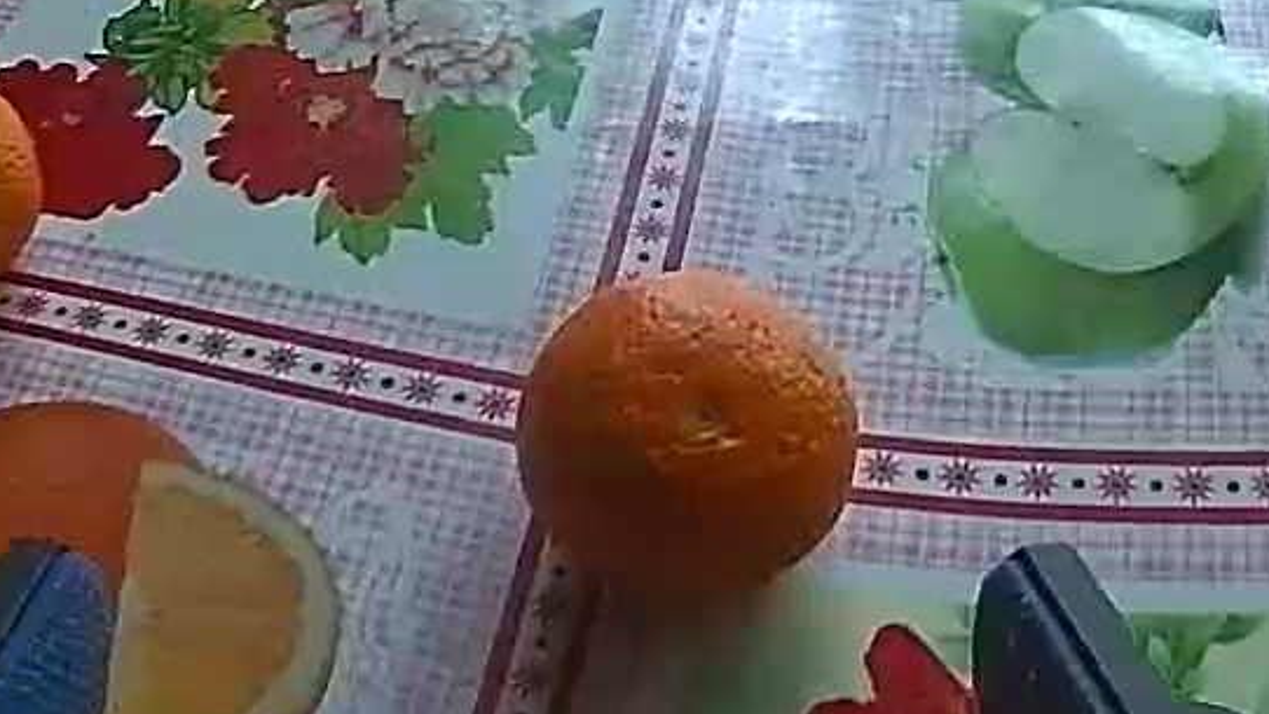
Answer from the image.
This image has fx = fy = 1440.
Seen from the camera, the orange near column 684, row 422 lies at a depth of 14.4 centimeters.
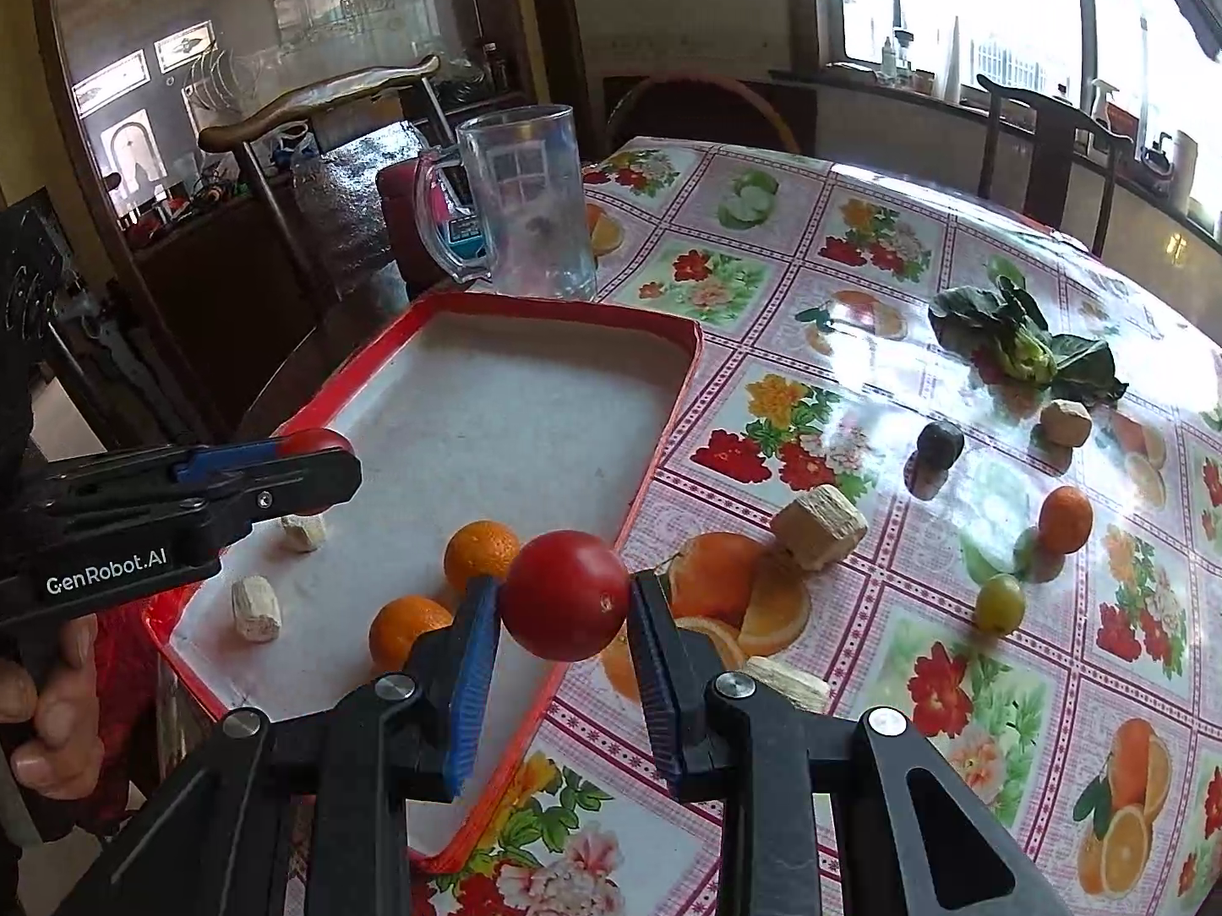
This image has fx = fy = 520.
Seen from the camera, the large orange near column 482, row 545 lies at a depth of 20.5 centimeters.
